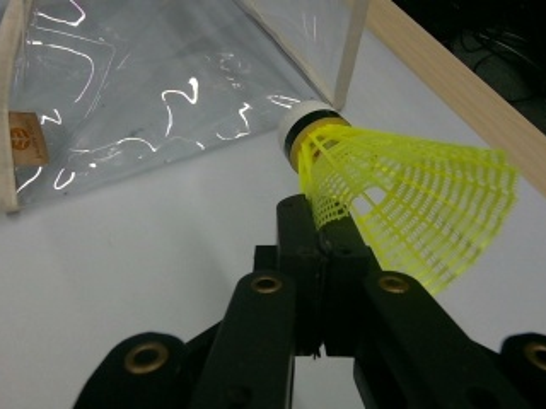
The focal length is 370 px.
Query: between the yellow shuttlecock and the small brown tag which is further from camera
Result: The small brown tag is further.
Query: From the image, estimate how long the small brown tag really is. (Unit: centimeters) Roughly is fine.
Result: About 3 cm, I think.
